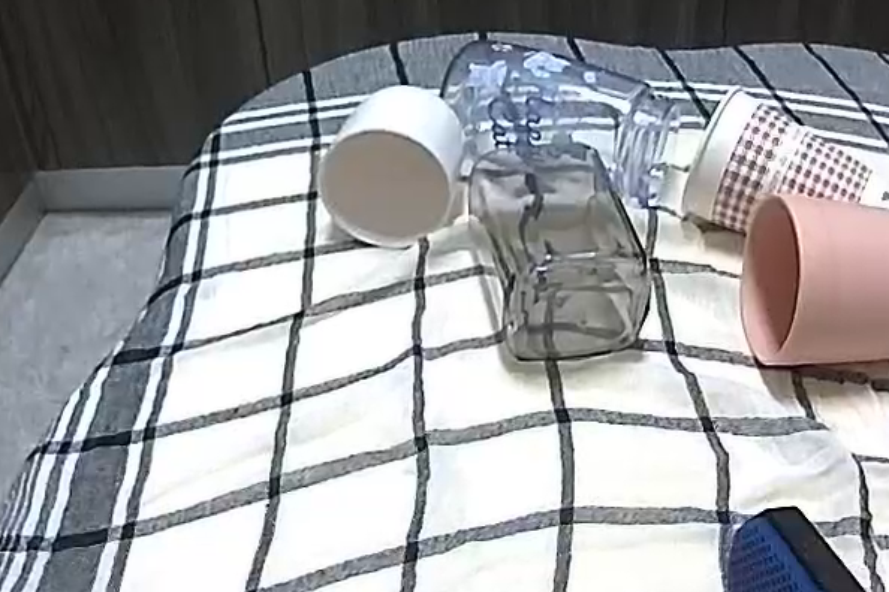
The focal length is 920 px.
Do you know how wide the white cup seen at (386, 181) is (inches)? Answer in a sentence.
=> The white cup seen at (386, 181) has a width of 2.7 inches.
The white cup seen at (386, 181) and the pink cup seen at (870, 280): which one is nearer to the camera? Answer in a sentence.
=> Of the white cup seen at (386, 181) and the pink cup seen at (870, 280), the one in front from the camera's view is the pink cup.
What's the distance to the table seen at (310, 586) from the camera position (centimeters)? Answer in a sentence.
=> The table seen at (310, 586) is at a depth of 31.4 centimeters.
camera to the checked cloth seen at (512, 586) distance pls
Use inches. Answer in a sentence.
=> Looking through the camera, the checked cloth seen at (512, 586) is about 12.0 inches away.
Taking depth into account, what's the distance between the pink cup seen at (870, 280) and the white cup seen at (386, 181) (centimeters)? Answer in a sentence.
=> Taking depth into account, the pink cup seen at (870, 280) and the white cup seen at (386, 181) are 23.0 centimeters apart.
